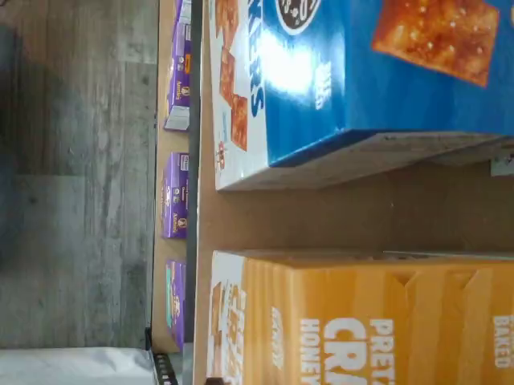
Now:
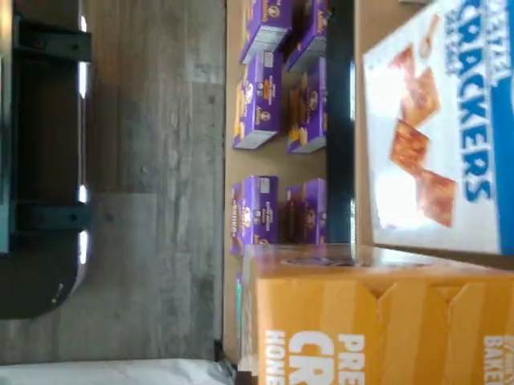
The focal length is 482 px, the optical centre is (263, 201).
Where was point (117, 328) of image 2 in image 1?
[41, 315]
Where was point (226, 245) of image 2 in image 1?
[156, 229]
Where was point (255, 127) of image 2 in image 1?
[176, 103]
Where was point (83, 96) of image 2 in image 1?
out of view
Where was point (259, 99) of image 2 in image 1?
[179, 73]
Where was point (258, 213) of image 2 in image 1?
[177, 191]
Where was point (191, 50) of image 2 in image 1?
[124, 29]
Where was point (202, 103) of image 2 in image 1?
[135, 83]
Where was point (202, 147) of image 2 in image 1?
[135, 128]
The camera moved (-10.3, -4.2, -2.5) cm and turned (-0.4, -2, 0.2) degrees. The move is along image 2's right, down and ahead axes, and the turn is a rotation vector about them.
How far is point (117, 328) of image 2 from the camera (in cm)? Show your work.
Same point in image 1: (41, 315)
Lens distortion: small
Corrected for the turn = (41, 315) rotated by (0.4, 2, -0.2) degrees = (62, 310)
Parallax in x = 62 - 117 = -55 px
Pixels from centre = 62 - 263 = -201 px
Depth = (focal length * move right - pixels from centre * move ahead) / parallax = (482 * (-10.3) - (-201) * (-2.5)) / (-55) = (-4964.6 - 502.5) / (-55) = -5467.1 / (-55) = 99.4 cm
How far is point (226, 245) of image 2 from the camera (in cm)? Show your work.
Same point in image 1: (156, 229)
Lens distortion: small
Corrected for the turn = (156, 229) rotated by (0.4, 2, -0.2) degrees = (174, 226)
Parallax in x = 174 - 226 = -52 px
Pixels from centre = 174 - 263 = -89 px
Depth = (focal length * move right - pixels from centre * move ahead) / parallax = (482 * (-10.3) - (-89) * (-2.5)) / (-52) = (-4964.6 - 222.5) / (-52) = -5187.1 / (-52) = 99.8 cm
